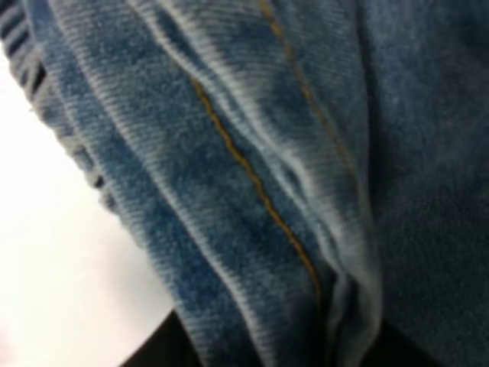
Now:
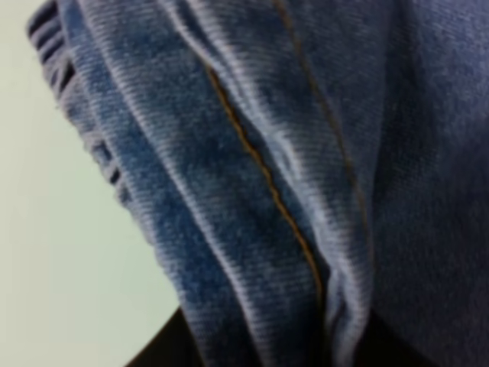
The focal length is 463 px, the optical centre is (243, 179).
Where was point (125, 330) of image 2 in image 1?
out of view
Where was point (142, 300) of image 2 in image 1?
out of view
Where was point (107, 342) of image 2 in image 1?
out of view
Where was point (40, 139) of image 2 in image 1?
out of view
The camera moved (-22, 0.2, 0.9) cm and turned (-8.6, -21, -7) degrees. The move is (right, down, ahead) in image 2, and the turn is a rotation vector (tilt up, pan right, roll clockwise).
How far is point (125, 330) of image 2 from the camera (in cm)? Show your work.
In image 1: out of view, so can't triangulate
Estimated depth ≈ 16.2 cm
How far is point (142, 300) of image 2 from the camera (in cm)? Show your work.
In image 1: out of view, so can't triangulate
Estimated depth ≈ 15.9 cm
